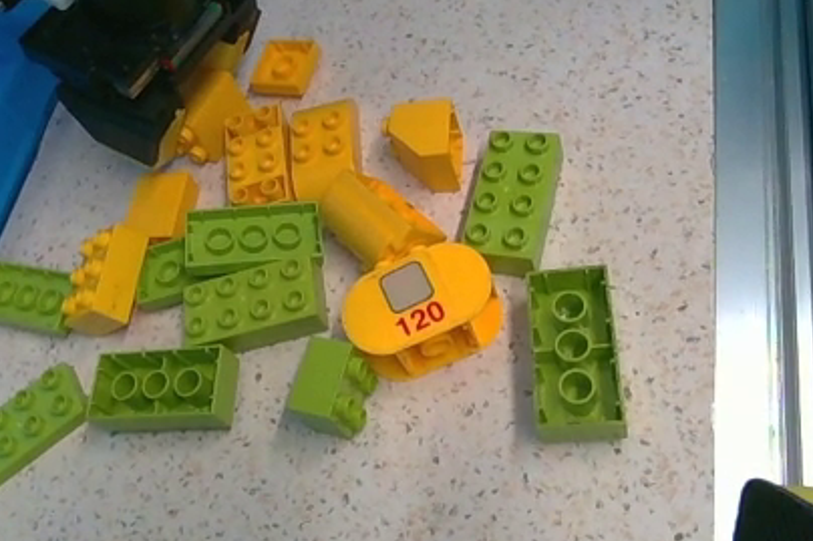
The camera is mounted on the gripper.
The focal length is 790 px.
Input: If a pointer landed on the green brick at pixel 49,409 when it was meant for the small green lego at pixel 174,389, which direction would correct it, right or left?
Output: Right
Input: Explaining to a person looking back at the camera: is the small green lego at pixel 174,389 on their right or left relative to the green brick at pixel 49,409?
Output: Left
